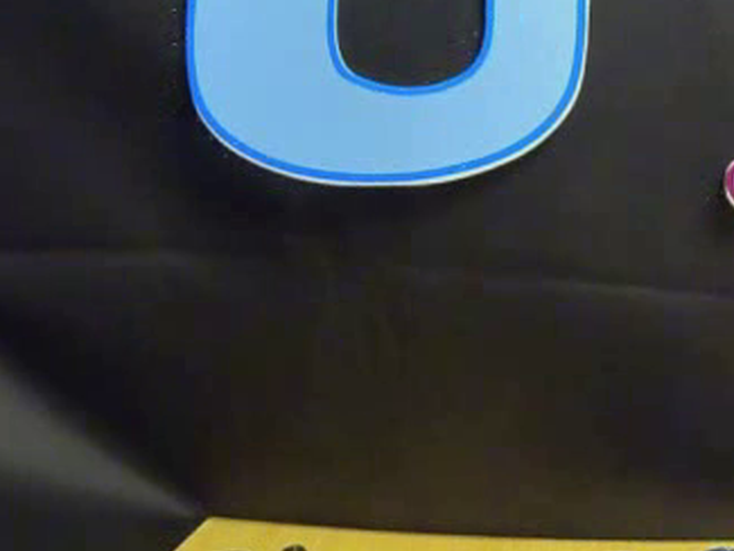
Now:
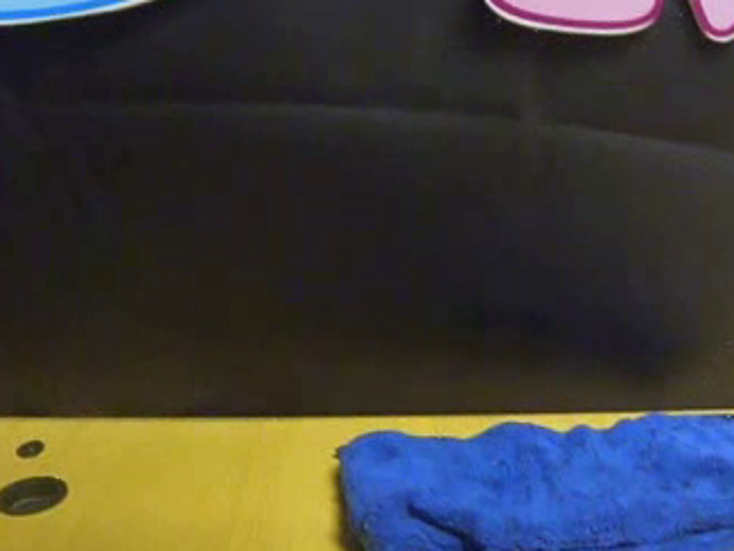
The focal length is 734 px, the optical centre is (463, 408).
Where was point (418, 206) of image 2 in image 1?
[665, 366]
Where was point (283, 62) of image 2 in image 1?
[564, 241]
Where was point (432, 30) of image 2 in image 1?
[682, 217]
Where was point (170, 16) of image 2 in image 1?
[475, 193]
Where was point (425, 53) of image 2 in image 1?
[676, 237]
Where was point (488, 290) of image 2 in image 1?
[714, 436]
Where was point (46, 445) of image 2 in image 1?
[308, 550]
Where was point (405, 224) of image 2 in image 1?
[653, 381]
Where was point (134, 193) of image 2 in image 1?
[427, 341]
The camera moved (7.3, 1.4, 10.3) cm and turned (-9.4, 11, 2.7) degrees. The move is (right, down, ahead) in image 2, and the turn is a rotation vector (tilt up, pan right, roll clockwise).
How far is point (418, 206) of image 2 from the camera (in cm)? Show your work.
Match in image 1: (665, 366)
Lens distortion: too large to triangulate
Estimated depth ≈ 45.0 cm
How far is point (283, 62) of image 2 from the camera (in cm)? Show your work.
Match in image 1: (564, 241)
Lens distortion: too large to triangulate
Estimated depth ≈ 37.5 cm
